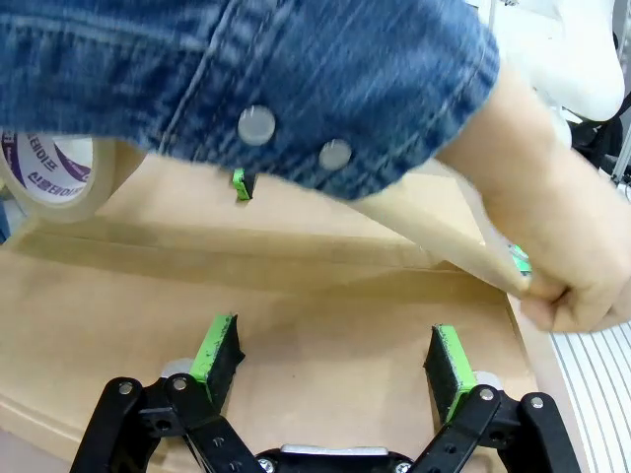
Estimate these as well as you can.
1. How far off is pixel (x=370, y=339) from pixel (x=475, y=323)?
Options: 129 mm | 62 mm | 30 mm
62 mm
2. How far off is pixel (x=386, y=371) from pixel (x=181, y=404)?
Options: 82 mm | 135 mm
82 mm
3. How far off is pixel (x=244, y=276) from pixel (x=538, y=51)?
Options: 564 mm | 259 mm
564 mm
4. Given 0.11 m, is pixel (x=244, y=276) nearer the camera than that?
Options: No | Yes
No
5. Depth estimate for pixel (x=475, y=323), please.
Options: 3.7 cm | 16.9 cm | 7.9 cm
16.9 cm
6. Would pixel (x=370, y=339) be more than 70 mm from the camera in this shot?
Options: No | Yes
Yes
